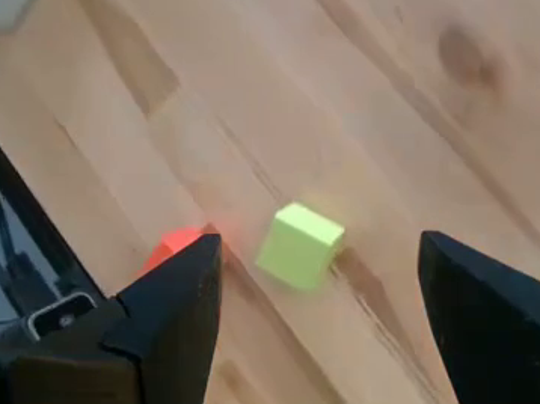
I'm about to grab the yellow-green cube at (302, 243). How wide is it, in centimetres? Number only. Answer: 3.1
